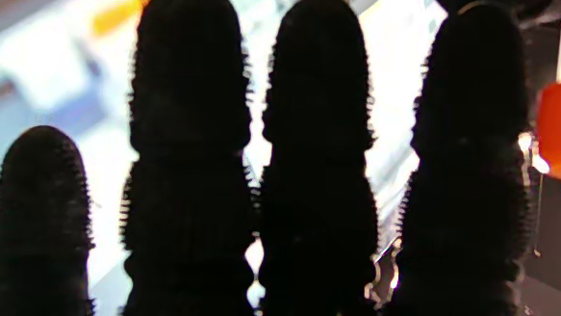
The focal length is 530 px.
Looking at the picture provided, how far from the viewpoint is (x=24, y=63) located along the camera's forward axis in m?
0.57

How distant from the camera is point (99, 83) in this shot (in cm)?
62.7

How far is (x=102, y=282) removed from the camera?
2.264 ft

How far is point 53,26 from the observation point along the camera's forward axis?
0.58 metres

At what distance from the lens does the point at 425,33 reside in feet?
3.95

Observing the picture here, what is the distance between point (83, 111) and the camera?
24.46 inches

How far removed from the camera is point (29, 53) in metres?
0.57

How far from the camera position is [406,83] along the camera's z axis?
1.17 m
